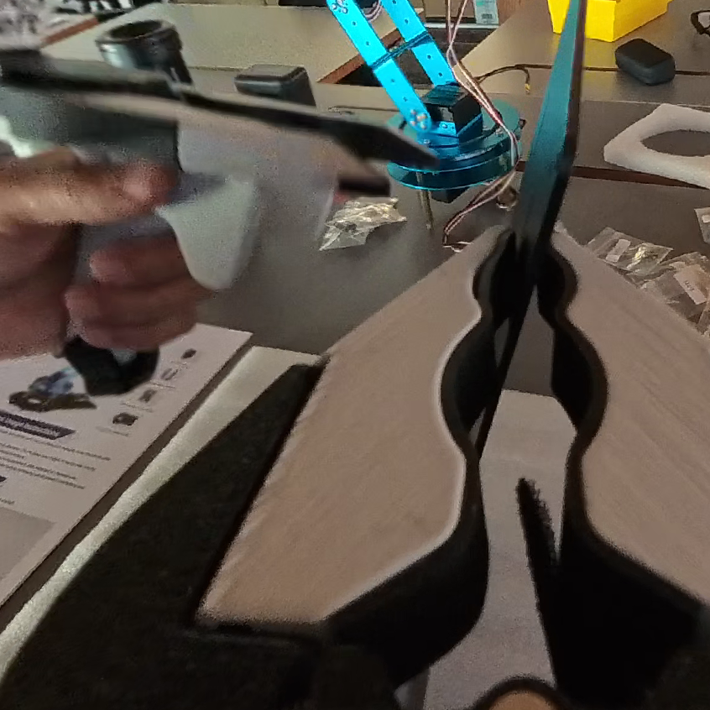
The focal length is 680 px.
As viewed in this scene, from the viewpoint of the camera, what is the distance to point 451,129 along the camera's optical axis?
54.0 cm

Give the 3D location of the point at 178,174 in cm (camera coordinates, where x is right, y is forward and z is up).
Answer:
(-5.5, 24.4, 6.1)

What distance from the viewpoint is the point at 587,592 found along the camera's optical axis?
7.1 centimetres

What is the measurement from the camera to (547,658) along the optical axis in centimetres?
30.1

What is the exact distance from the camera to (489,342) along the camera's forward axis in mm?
104

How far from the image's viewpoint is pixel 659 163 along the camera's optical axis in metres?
0.560

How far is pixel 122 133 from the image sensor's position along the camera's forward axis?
23.0 cm

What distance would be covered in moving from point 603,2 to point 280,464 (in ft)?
5.680

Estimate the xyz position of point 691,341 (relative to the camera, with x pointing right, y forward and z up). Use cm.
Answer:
(4.9, 9.0, 0.2)

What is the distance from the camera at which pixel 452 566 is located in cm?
7.2

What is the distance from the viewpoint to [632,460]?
0.247 ft

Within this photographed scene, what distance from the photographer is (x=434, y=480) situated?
7.9cm

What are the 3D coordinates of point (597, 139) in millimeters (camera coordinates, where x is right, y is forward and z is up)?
(250, 649, 223)
